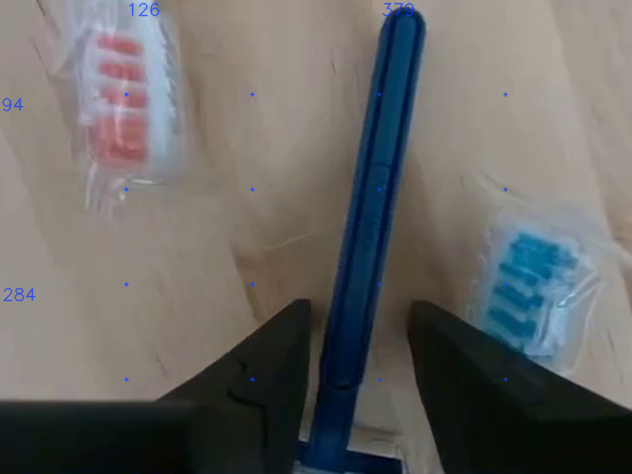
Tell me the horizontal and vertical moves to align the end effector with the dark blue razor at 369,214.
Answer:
Approximately 0.1 inches to the left and 1.2 inches up.
